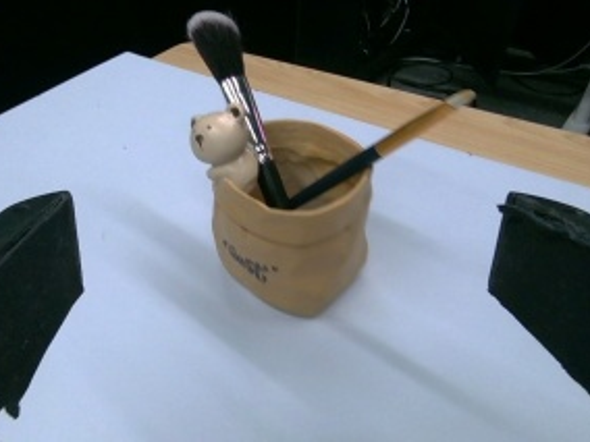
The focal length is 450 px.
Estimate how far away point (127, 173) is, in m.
0.353
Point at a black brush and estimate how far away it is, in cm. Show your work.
Location: (212, 30)
Opposite edges: (204, 12), (277, 170)
Size in the image = sqrt((277 - 204)**2 + (170 - 12)**2) = 174 px
Actual size ~ 8.6 cm
Distance from the camera = focal length * actual size / size in the image = 450 * 8.6 / 174 = 22.2 cm
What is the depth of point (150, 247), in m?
0.287
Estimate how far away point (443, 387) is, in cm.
20.1
